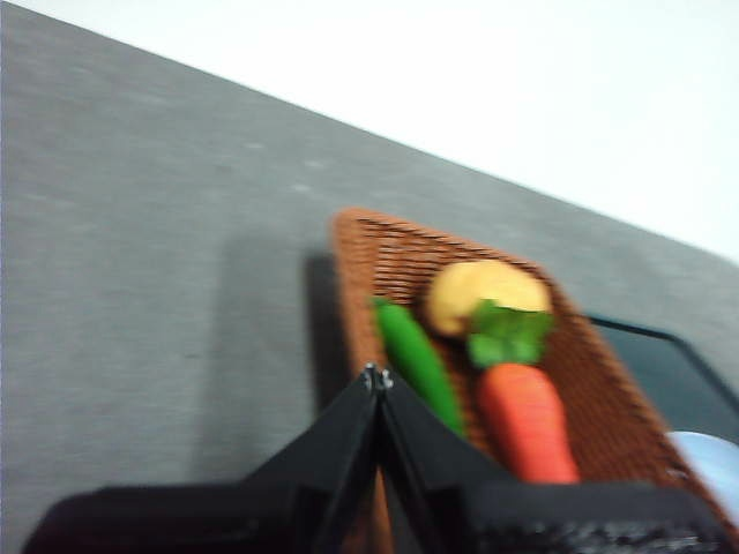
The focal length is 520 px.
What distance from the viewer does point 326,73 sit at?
71.4 cm

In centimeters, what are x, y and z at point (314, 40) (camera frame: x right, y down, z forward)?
(-8.3, -30.9, 68.6)

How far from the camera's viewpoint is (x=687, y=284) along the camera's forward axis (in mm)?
804

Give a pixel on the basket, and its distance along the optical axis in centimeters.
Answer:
(381, 260), 38.9 centimeters

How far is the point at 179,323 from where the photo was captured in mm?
301

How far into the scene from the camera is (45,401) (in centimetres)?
23.1

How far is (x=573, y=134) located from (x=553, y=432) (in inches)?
26.31

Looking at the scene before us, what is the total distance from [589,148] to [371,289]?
0.628 metres

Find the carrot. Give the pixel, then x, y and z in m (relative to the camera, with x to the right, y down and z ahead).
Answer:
(525,420), at (0.082, 0.079, 0.291)

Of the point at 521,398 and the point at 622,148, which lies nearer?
the point at 521,398

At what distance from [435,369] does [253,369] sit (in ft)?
0.337

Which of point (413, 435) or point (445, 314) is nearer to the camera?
point (413, 435)

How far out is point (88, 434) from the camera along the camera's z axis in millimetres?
226

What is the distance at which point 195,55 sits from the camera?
2.197 feet

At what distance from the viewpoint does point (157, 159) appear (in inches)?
17.46

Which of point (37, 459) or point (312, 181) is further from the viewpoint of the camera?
point (312, 181)

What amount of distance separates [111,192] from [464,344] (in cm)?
27.6

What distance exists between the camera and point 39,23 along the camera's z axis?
581 millimetres

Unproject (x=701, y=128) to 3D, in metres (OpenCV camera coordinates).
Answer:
(0.540, -0.249, 0.879)
